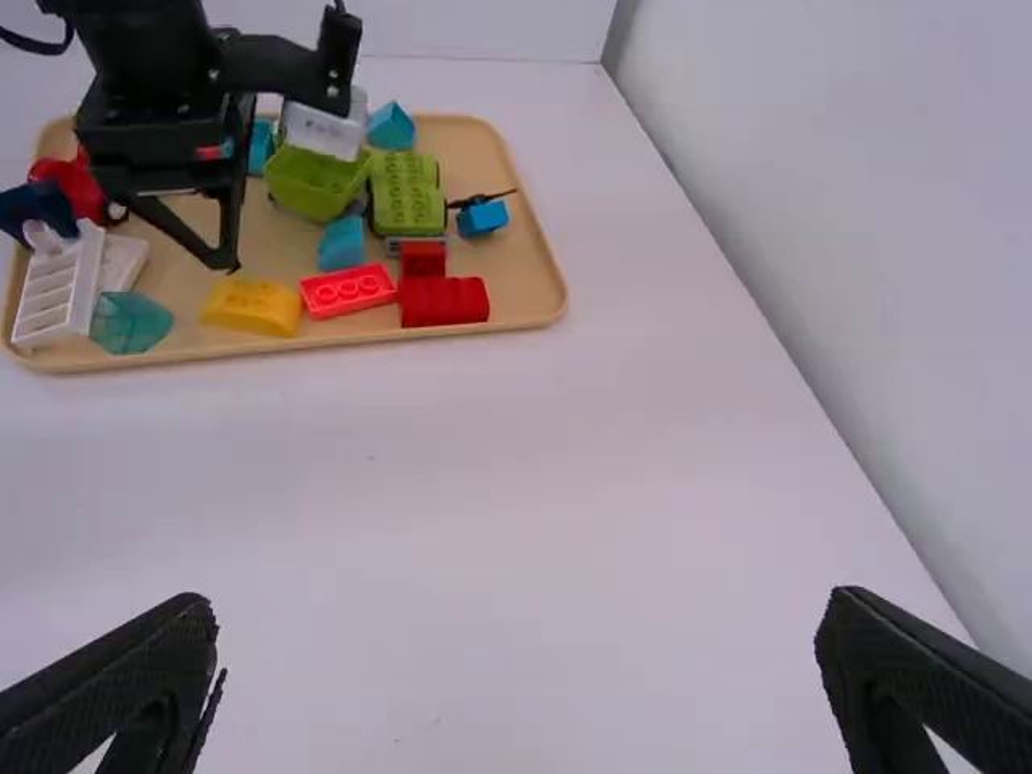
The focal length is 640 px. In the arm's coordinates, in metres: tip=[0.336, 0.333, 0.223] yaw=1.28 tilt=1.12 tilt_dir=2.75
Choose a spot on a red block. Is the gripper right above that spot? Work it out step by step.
Red block: at (444, 303)
Where the gripper would land: below the picture
Gap right in the picture ≈ -0.010 m
Gap up in the picture ≈ 0.299 m
Picture right, in the arm's axes = (cos(yaw), sin(yaw)) = (cos(1.28), sin(1.28)) = (0.287, 0.958)
Picture up, in the arm's axes = (-sin(yaw), cos(yaw)) = (-0.958, 0.287)
Move = gap right × picture right + gap up × picture up = -0.010 × (0.287, 0.958) + 0.299 × (-0.958, 0.287) = (-0.289, 0.076) m
New position = tip + move = (0.336, 0.333) + (-0.289, 0.076) = (0.047, 0.409) m
Distance to move = √((-0.289)² + 0.076²) = 0.299 m
Lined up (within 0.02 m)? 0.299 ≥ 0.02, so no
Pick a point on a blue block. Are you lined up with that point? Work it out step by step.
Blue block: at (482, 216)
Where the gripper would land: below the picture
Gap right in the picture ≈ 0.013 m
Gap up in the picture ≈ 0.388 m
Picture right, in the arm's axes = (cos(yaw), sin(yaw)) = (cos(1.28), sin(1.28)) = (0.287, 0.958)
Picture up, in the arm's axes = (-sin(yaw), cos(yaw)) = (-0.958, 0.287)
Move = gap right × picture right + gap up × picture up = 0.013 × (0.287, 0.958) + 0.388 × (-0.958, 0.287) = (-0.368, 0.124) m
New position = tip + move = (0.336, 0.333) + (-0.368, 0.124) = (-0.032, 0.457) m
Distance to move = √((-0.368)² + 0.124²) = 0.388 m
Lined up (within 0.02 m)? 0.388 ≥ 0.02, so no
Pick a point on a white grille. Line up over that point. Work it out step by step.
White grille: at (60, 294)
Where the gripper would land: below the picture
Gap right in the picture ≈ -0.249 m
Gap up in the picture ≈ 0.261 m
Picture right, in the arm's axes = (cos(yaw), sin(yaw)) = (cos(1.28), sin(1.28)) = (0.287, 0.958)
Picture up, in the arm's axes = (-sin(yaw), cos(yaw)) = (-0.958, 0.287)
Move = gap right × picture right + gap up × picture up = -0.249 × (0.287, 0.958) + 0.261 × (-0.958, 0.287) = (-0.322, -0.164) m
New position = tip + move = (0.336, 0.333) + (-0.322, -0.164) = (0.014, 0.169) m
Distance to move = √((-0.322)² + (-0.164)²) = 0.361 m
Lined up before moving (within 0.02 m)? 0.361 ≥ 0.02, so no
